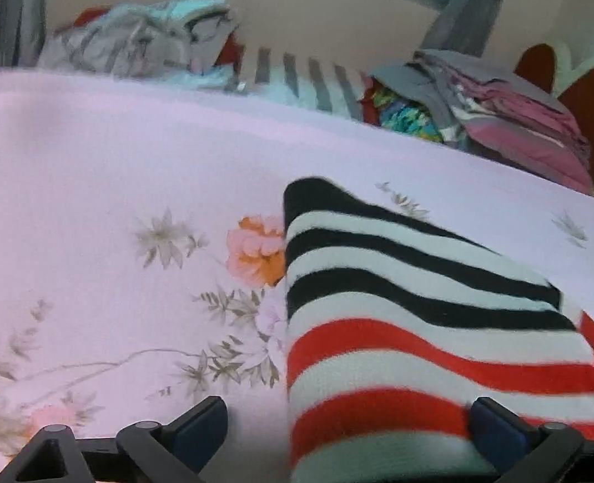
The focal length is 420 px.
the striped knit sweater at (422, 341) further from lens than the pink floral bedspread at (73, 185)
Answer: no
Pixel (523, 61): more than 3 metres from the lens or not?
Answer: no
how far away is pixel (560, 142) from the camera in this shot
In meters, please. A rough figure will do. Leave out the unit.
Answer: 0.90
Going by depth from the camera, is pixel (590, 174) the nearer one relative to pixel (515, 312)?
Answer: no
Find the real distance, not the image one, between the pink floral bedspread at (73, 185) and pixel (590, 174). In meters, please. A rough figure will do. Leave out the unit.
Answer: 1.43
